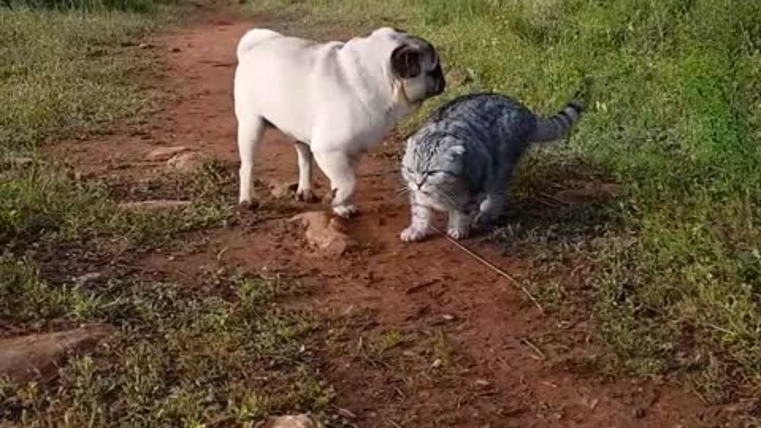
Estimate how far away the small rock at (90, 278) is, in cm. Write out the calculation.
Edge pixels: (75, 282), (102, 273)
True size ≈ 11.6 cm
Size in pixels = √((102 - 75)² + (282 - 273)²) = 28 px
Focal length ≈ 1050 px
Depth = focal length × true size / size in pixels = 1050 × 11.6 / 28 = 435.0 cm
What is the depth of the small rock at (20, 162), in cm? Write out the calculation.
Edge pixels: (6, 160), (34, 161)
True size ≈ 16.5 cm
Size in pixels = √((34 - 6)² + (161 - 160)²) = 28 px
Depth = focal length × true size / size in pixels = 1050 × 16.5 / 28 = 618.8 cm
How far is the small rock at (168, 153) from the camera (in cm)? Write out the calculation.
Edge pixels: (146, 155), (190, 149)
True size ≈ 27.8 cm
Size in pixels = √((190 - 146)² + (155 - 149)²) = 44 px
Depth = focal length × true size / size in pixels = 1050 × 27.8 / 44 = 663.4 cm
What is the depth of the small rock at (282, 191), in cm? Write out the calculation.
Edge pixels: (269, 186), (297, 186)
True size ≈ 15.2 cm
Size in pixels = 297 - 269 = 28 px
Depth = focal length × true size / size in pixels = 1050 × 15.2 / 28 = 570.0 cm
